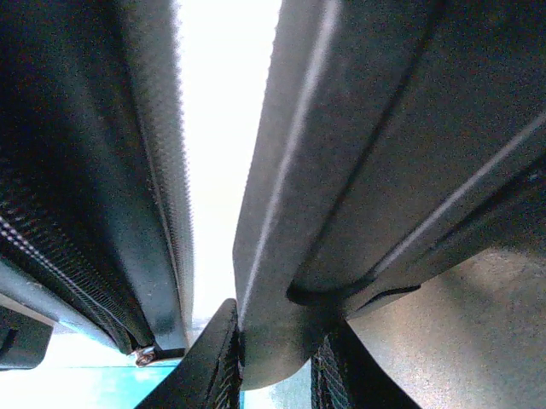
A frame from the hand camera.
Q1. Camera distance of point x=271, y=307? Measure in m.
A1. The distance between the lens and point x=271, y=307 is 0.072 m.

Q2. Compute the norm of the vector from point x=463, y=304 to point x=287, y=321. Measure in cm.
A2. The distance of point x=463, y=304 from point x=287, y=321 is about 6.5 cm.

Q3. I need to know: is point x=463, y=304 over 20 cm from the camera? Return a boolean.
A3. false

